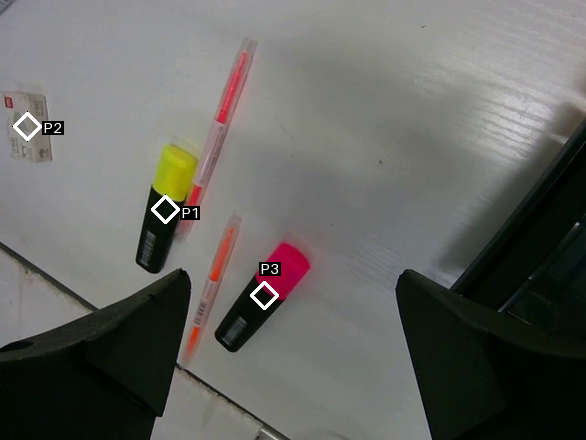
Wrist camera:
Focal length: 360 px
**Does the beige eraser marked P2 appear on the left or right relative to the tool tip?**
left

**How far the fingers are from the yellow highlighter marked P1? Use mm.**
approx. 152 mm

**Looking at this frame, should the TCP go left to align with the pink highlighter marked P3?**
yes

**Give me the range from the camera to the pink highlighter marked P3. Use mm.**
approx. 250 mm

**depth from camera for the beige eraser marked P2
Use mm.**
approx. 292 mm

